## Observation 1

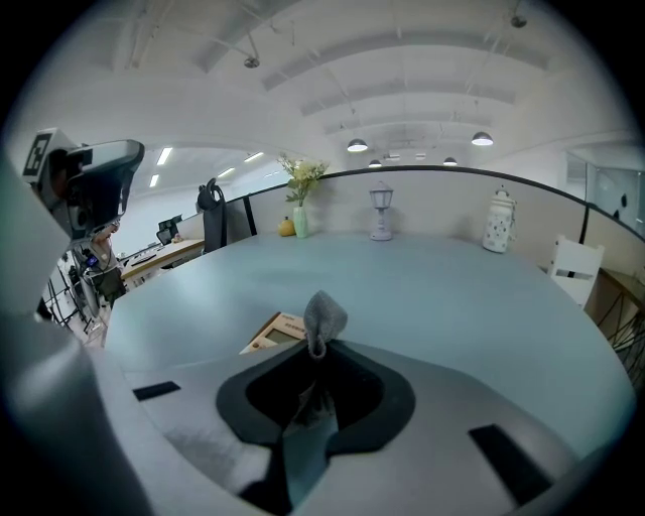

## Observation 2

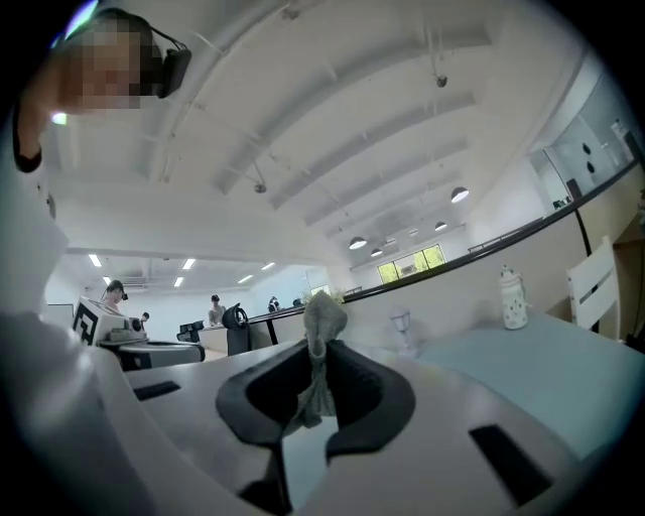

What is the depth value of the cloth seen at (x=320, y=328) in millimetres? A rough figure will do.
99 mm
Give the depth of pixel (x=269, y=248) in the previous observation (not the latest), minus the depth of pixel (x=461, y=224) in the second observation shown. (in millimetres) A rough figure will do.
-3688 mm
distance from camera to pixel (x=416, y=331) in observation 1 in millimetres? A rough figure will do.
155 mm
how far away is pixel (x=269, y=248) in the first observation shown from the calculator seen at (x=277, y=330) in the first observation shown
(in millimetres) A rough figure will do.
437 mm
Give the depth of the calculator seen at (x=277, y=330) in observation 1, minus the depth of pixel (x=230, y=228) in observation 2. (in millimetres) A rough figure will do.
-2598 mm
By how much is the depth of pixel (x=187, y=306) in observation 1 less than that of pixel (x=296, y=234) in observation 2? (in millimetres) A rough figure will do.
4231 mm
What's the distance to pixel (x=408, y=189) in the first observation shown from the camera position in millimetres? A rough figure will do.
477 mm
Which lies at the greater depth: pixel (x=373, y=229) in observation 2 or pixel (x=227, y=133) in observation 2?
Pixel (x=373, y=229) in observation 2
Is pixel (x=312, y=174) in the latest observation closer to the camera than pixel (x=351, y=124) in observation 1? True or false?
True
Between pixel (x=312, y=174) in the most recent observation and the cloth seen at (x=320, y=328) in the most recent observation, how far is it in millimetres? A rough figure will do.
3731 mm
